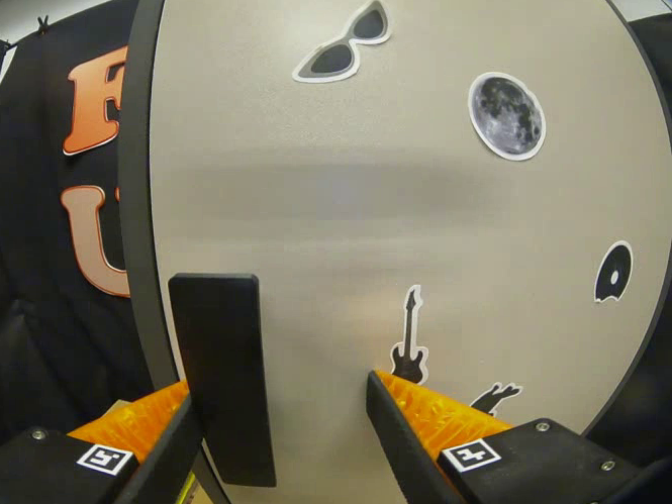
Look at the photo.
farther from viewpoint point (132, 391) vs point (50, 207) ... point (132, 391)
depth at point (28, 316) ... 625mm
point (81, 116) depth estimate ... 586mm
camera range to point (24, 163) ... 576mm
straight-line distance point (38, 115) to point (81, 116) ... 186mm
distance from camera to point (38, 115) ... 560mm
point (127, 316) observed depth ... 705mm
